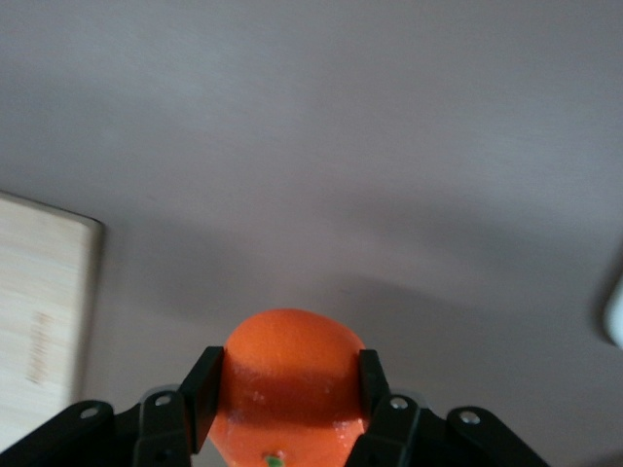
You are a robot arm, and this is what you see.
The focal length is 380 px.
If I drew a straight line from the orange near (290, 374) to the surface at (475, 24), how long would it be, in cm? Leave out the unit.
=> 25.5
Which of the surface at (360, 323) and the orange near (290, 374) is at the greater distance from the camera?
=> surface at (360, 323)
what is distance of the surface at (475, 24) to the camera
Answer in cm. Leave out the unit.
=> 25.3
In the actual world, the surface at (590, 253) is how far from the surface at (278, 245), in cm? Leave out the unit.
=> 24.1
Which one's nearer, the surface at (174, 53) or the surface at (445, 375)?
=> surface at (174, 53)
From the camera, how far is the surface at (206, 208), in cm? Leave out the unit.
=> 28.9
